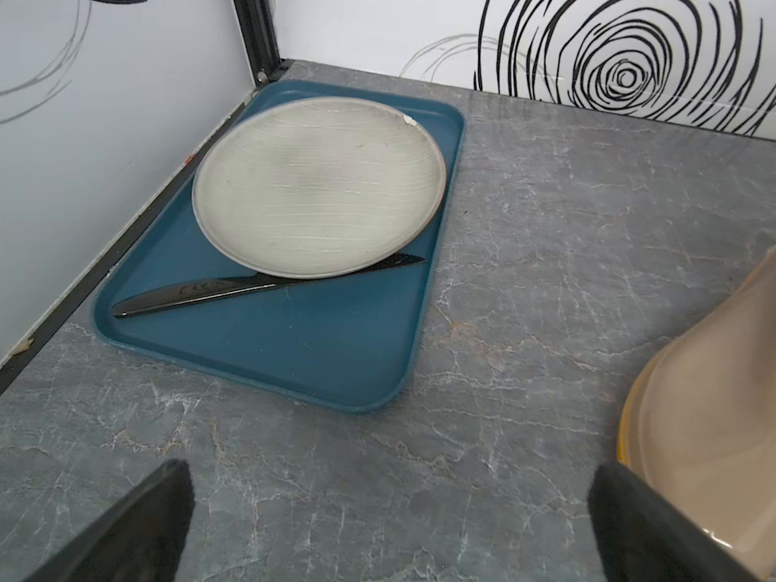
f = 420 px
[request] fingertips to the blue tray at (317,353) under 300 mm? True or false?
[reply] True.
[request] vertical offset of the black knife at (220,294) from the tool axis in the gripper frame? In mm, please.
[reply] 76 mm down.
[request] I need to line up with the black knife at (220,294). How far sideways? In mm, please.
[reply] 121 mm left.
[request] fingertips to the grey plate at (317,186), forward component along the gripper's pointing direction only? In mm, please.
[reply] About 269 mm.
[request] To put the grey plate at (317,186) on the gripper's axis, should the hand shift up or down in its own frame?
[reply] Down.
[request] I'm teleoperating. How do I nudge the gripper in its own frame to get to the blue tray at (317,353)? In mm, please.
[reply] 49 mm left, then 96 mm down, then 147 mm forward.
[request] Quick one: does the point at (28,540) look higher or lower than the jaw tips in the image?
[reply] Lower.
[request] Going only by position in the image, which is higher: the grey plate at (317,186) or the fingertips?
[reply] The grey plate at (317,186).
